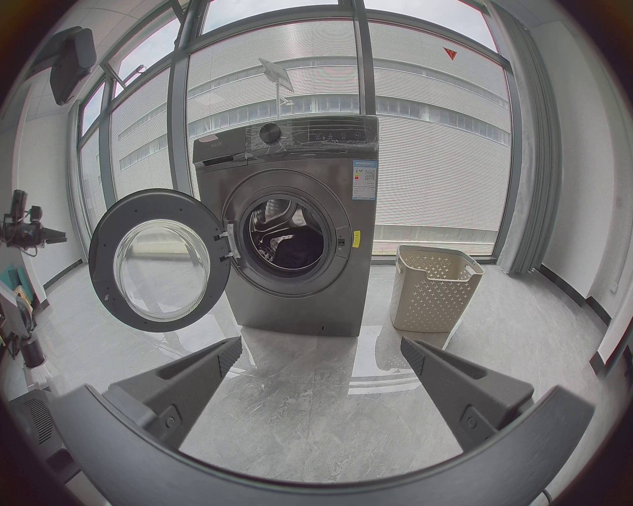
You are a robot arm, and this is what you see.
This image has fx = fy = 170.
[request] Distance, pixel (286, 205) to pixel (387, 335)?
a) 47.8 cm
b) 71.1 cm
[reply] b) 71.1 cm
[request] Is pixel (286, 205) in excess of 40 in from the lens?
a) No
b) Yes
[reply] a) No
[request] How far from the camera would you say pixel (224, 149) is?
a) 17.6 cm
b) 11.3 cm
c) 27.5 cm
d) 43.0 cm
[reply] d) 43.0 cm
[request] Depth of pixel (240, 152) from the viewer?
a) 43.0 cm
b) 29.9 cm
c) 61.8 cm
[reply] a) 43.0 cm
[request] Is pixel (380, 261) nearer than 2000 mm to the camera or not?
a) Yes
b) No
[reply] a) Yes
